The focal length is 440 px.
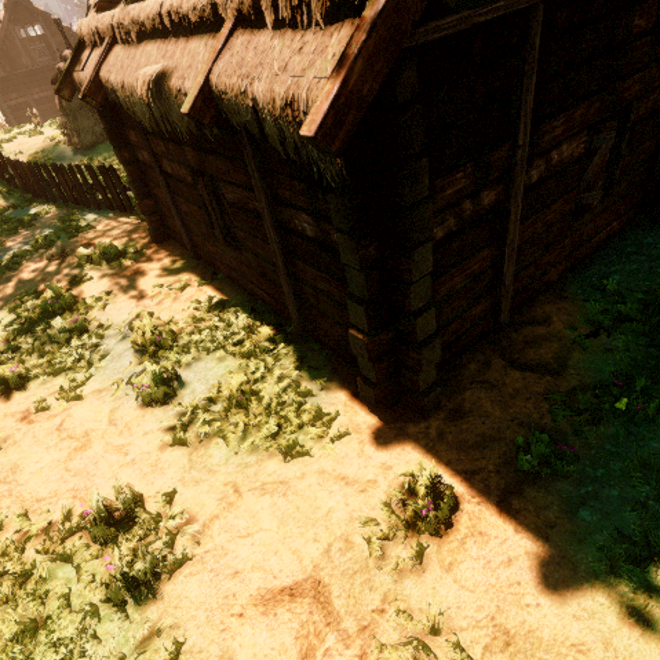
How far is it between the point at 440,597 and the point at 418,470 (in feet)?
3.91

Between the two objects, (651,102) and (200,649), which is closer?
(200,649)

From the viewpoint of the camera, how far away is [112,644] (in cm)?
377

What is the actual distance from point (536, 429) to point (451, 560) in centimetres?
177

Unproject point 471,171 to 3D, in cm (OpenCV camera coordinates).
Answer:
(139, -154, 438)

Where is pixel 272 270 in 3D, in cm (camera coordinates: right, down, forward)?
(-86, -86, 659)

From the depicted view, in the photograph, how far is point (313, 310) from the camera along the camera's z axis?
20.1 ft

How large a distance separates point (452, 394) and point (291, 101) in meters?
3.64

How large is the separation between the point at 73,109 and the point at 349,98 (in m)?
18.5

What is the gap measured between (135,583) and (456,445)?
3.46m

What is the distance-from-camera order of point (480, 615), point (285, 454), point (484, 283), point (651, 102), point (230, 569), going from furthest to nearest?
point (651, 102) > point (484, 283) > point (285, 454) > point (230, 569) > point (480, 615)

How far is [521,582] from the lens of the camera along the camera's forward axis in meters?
3.62

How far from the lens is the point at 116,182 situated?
1200 cm

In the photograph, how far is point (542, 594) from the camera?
3521 millimetres

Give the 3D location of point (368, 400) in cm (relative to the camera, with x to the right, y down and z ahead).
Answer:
(46, 85, 521)

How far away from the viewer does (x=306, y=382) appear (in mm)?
5962

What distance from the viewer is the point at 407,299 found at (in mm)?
4262

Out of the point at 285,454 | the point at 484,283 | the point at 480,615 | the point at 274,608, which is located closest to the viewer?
the point at 480,615

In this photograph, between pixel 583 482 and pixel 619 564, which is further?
pixel 583 482

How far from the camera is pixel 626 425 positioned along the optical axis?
4610 millimetres

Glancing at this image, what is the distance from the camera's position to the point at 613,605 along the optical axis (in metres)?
3.38

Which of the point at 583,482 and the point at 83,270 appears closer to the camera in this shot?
the point at 583,482

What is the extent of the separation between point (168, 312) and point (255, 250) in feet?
7.89
